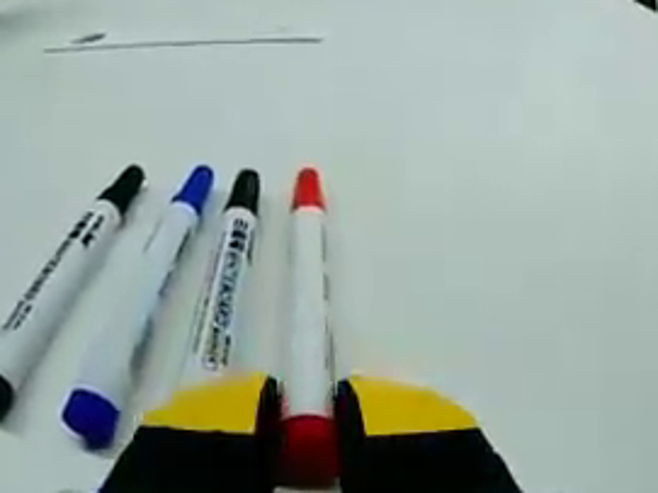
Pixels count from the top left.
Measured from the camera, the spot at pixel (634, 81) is 32.7 cm away.
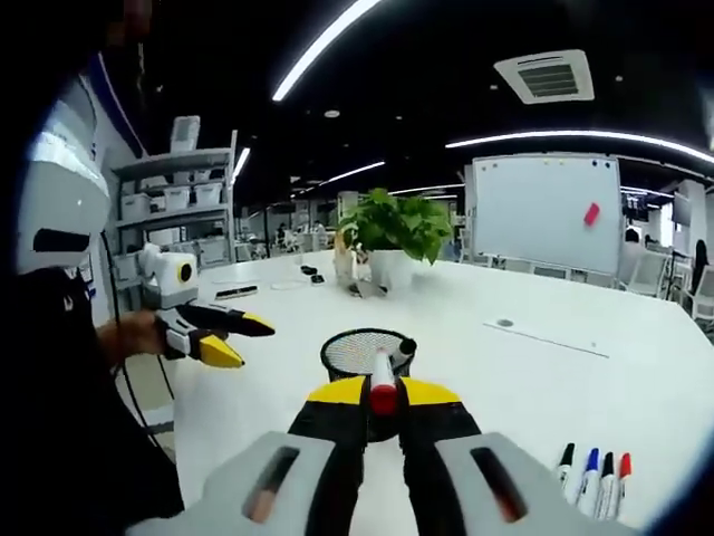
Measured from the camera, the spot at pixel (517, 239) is 116.4 cm away.
